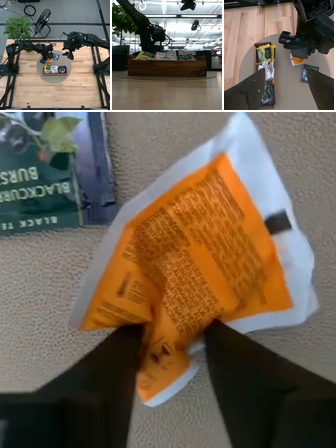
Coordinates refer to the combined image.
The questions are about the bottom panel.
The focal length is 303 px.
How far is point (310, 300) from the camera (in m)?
0.09
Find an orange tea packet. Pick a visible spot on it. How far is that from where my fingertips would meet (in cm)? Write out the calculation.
Where the fingertips would meet: at (173, 335), depth ≈ 11.0 cm
Orange tea packet: at (194, 272), depth ≈ 9.4 cm
Ahead = object depth - fingertip depth = 9.4 - 11.0 = -1.6 cm
Right of the fingertips ≈ 0.5 cm
Down from the fingertips ≈ -2.2 cm
Distance = √(ahead² + right² + down²) = √((-1.6)² + 0.5² + (-2.2)²) = 2.8 cm
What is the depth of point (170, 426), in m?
0.10
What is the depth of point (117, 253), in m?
0.09
